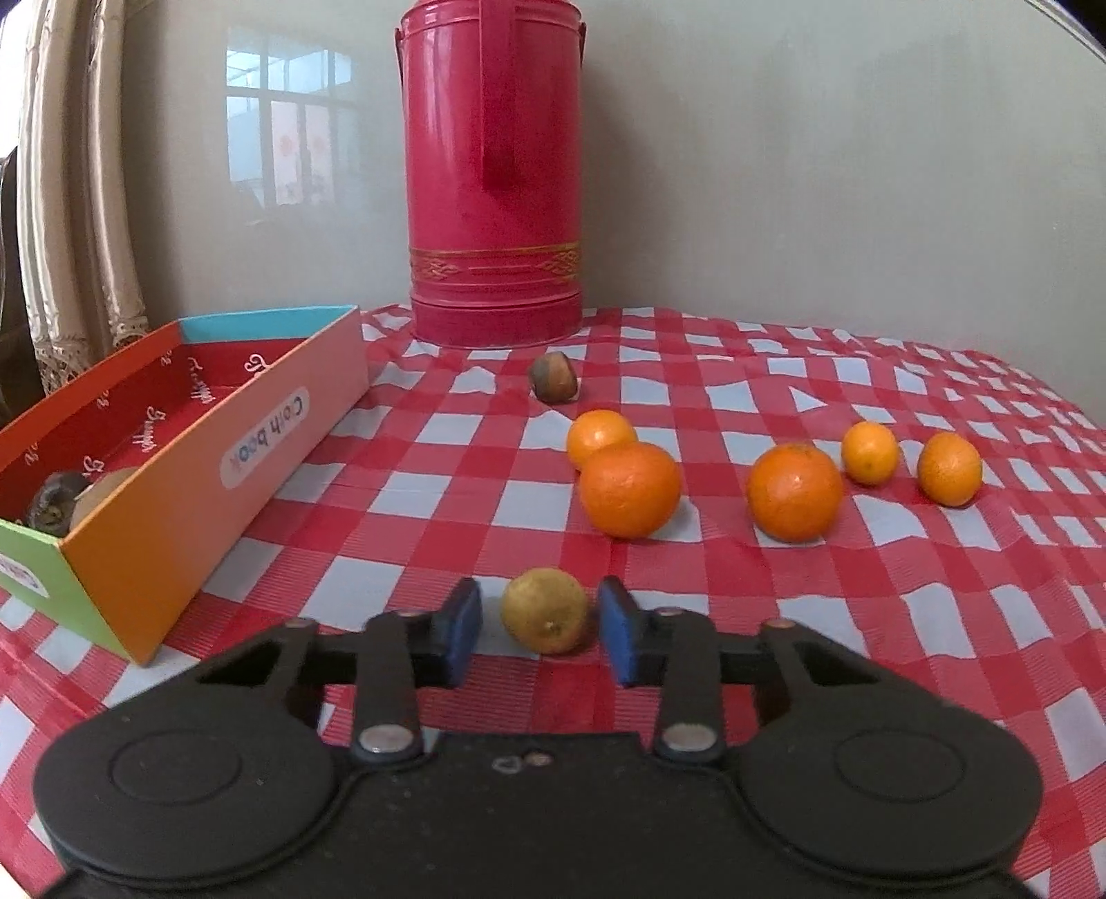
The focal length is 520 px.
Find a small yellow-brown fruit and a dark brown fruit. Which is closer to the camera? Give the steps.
Small yellow-brown fruit: pixel (547, 610), depth: about 14.2 cm
Dark brown fruit: pixel (554, 376), depth: about 29.3 cm
Compare the depths: 14.2 < 29.3
Closer: small yellow-brown fruit
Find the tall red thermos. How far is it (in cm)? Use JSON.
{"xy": [494, 173], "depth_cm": 31.6}
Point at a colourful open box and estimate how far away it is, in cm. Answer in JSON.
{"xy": [207, 478], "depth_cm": 17.2}
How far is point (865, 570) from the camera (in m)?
0.175
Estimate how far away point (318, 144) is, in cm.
45.2
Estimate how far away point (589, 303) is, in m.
0.511
